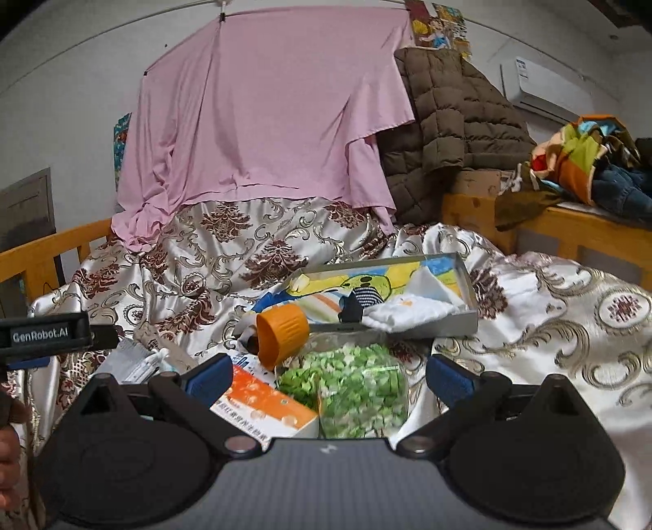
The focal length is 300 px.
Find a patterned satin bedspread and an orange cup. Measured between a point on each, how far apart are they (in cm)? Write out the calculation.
Patterned satin bedspread: pixel (549, 313), depth: about 31.9 cm
Orange cup: pixel (284, 330), depth: about 30.0 cm
Difference in the image plane: about 33.3 cm
Depth difference = 31.9 - 30.0 = 1.9 cm
Total distance = sqrt(difference in the image plane^2 + depth difference^2) = sqrt(33.3^2 + 1.9^2) = 33.4 cm
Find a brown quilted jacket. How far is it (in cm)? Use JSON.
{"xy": [424, 164], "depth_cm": 80.0}
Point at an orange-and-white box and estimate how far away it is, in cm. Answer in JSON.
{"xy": [252, 405], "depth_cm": 26.9}
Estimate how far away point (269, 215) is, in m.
0.876
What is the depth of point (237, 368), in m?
0.326
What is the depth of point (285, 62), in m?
1.048
